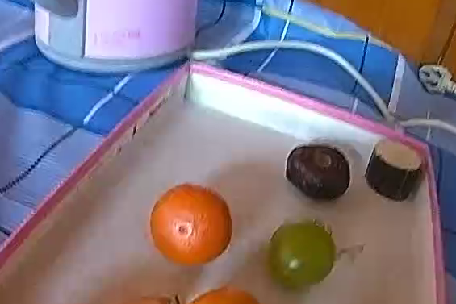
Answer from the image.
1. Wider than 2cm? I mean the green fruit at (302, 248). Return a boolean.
True
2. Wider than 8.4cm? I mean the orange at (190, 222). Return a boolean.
False
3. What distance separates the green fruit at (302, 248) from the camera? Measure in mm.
About 227mm.
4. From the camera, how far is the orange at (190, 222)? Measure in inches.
About 8.7in.
